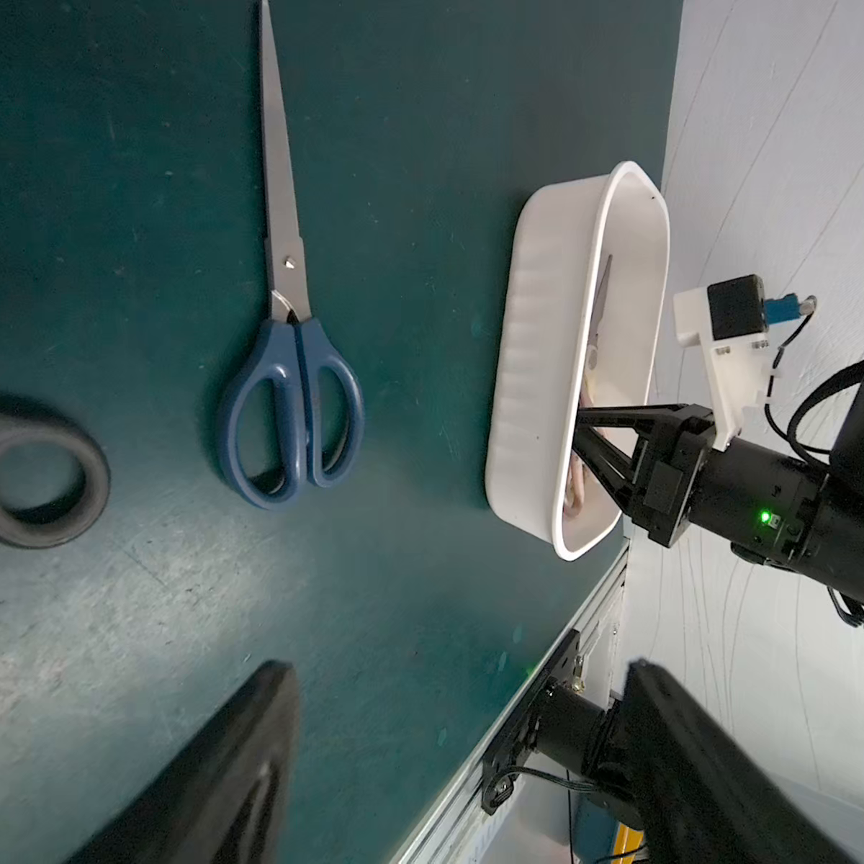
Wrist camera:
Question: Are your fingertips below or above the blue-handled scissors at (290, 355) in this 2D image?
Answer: In the 2D image, the fingertips are below the blue-handled scissors at (290, 355).

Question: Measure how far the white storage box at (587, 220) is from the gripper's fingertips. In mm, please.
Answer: Close to 258mm.

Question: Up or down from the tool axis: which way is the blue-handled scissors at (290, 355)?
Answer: Go up.

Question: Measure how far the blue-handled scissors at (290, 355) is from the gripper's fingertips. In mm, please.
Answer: Close to 134mm.

